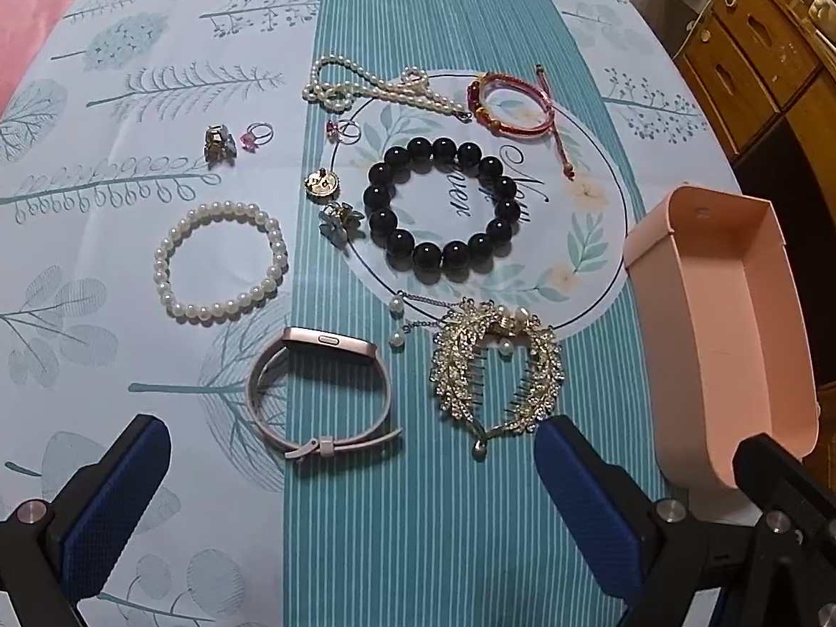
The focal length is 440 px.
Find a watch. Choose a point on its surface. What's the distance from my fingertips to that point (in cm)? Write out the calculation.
Where the fingertips would meet: pixel (353, 400), depth ≈ 13.1 cm
Watch: pixel (295, 337), depth ≈ 19.8 cm
Forward = object depth - fingertip depth = 19.8 - 13.1 = 6.7 cm
Right of the fingertips ≈ -2.6 cm
Down from the fingertips ≈ -1.1 cm
Distance = sqrt(forward^2 + right^2 + down^2) = sqrt(6.7^2 + (-2.6)^2 + (-1.1)^2) = 7.3 cm
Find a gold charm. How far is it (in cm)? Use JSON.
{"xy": [323, 185], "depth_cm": 25.0}
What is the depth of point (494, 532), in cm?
18.4
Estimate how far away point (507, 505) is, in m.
0.189
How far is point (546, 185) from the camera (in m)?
0.259
